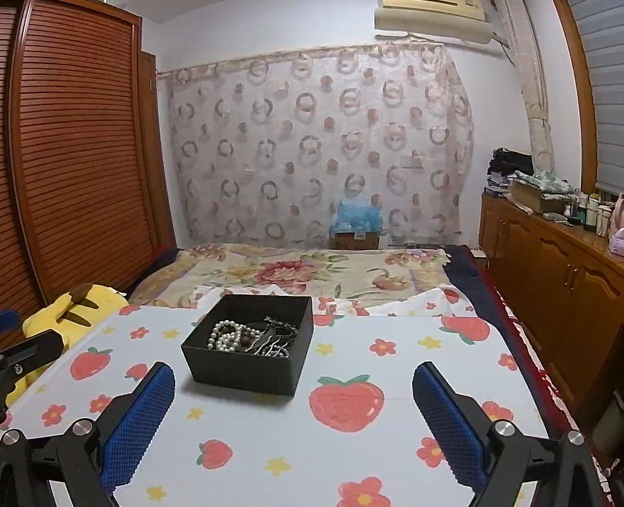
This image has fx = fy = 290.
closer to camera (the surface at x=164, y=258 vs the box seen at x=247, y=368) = The box seen at x=247, y=368
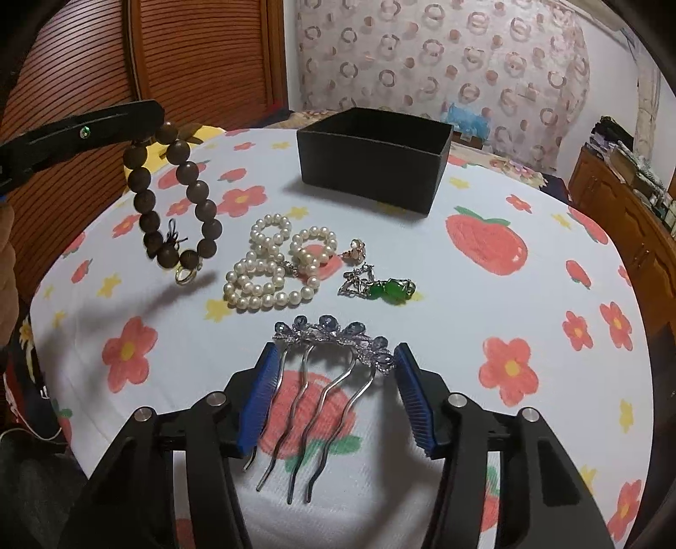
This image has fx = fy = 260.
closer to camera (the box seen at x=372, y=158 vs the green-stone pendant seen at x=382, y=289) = The green-stone pendant
